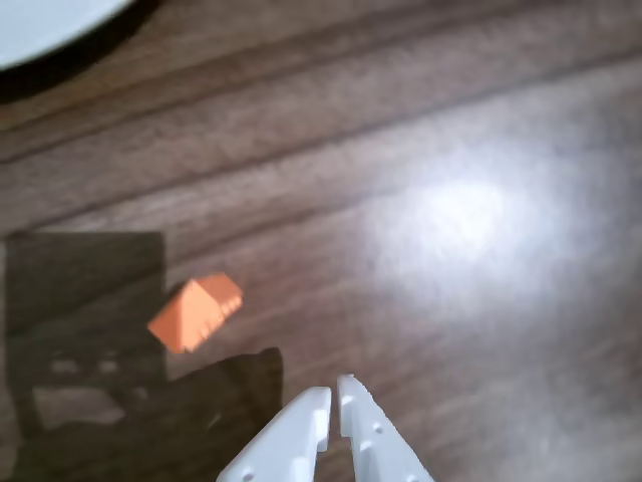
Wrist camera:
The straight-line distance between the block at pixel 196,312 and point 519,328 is 11.1 centimetres.
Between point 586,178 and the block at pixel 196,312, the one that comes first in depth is the block at pixel 196,312.
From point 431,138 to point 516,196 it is 3.7 centimetres.
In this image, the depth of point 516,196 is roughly 12.7 centimetres.
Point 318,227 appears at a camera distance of 12.5 centimetres.
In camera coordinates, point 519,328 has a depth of 12.3 centimetres.
